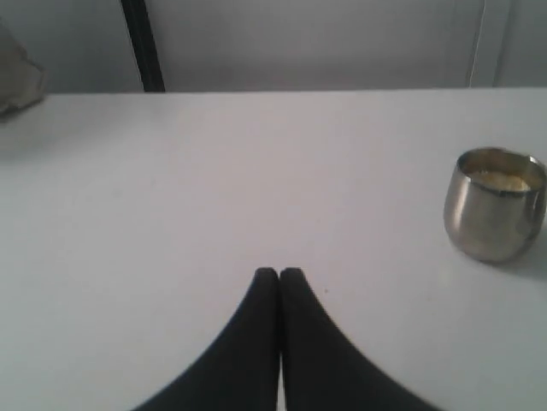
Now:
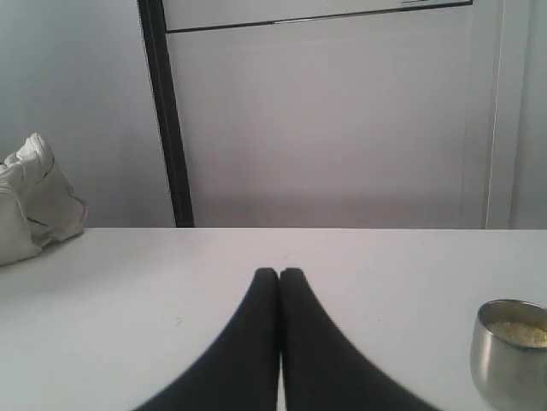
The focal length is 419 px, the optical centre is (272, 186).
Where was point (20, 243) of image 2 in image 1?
out of view
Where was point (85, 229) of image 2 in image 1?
[45, 96]
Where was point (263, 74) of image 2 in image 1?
out of view
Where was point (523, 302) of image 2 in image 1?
[504, 151]
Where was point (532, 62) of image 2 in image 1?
out of view
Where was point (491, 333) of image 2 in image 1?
[469, 180]
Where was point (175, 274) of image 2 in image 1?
[146, 140]
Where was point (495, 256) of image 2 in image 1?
[476, 116]
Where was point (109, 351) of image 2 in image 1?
[81, 212]
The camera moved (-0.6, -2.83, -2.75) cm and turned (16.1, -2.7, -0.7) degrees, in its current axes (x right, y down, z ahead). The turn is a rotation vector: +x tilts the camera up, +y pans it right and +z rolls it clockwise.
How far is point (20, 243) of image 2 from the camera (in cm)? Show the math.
Same point in image 1: out of view, so can't triangulate
Estimated depth ≈ 70.0 cm
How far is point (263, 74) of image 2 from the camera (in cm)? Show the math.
Same point in image 1: out of view, so can't triangulate
Estimated depth ≈ 100.9 cm
